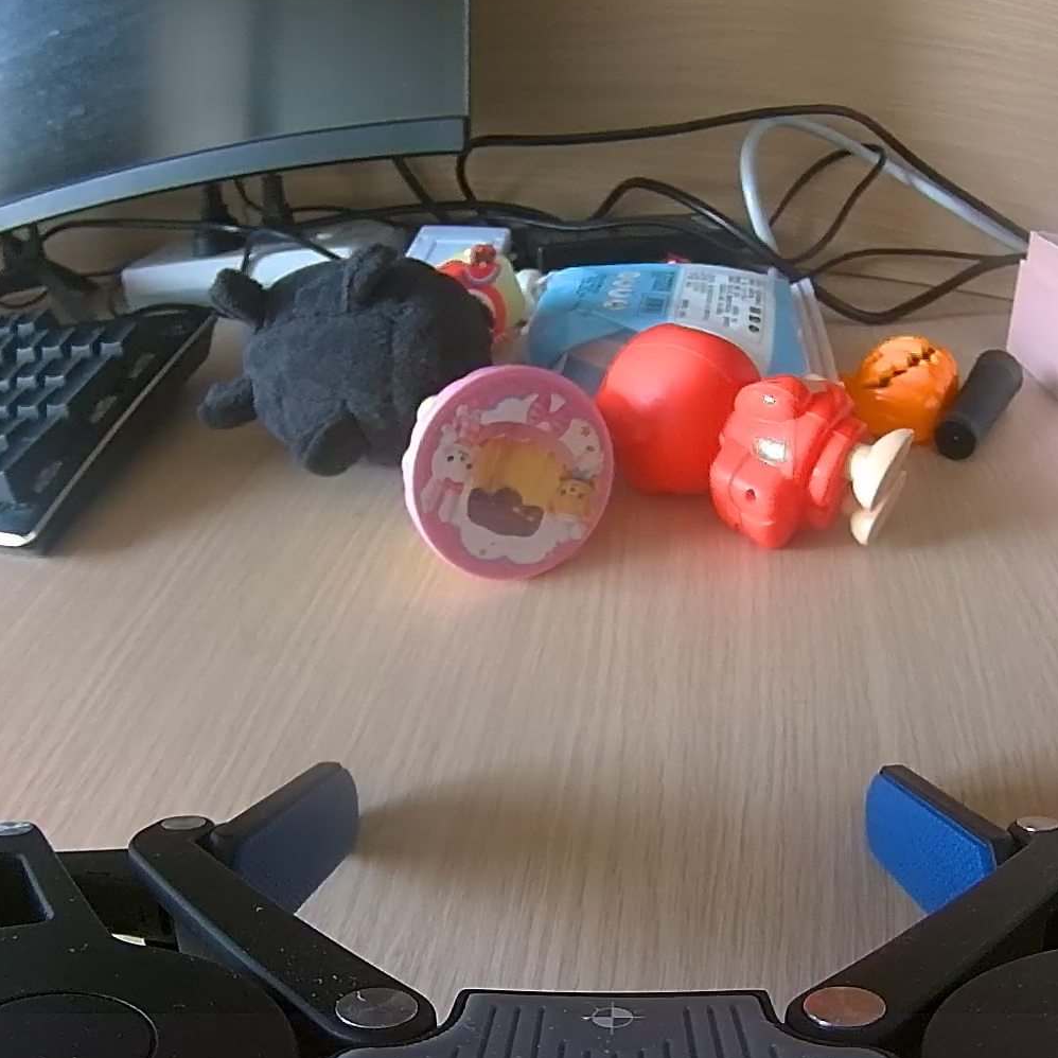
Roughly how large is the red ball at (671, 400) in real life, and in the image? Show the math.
Real size: about 5.1 cm
Endpoints: (632, 486), (703, 331)
Size in the image = sqrt((703 - 632)^2 + (486 - 331)^2) = 170 px
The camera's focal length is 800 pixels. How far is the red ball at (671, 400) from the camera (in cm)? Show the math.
Distance from the camera = focal length * real size / size in the image = 800 * 5.1 / 170 = 24.0 cm
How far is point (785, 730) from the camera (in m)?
0.175
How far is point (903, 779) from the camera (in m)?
0.131
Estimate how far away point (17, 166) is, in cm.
30.7
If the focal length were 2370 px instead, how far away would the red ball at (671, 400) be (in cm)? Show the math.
Distance from the camera = focal length * real size / size in the image = 2370 * 5.1 / 170 = 71.1 cm
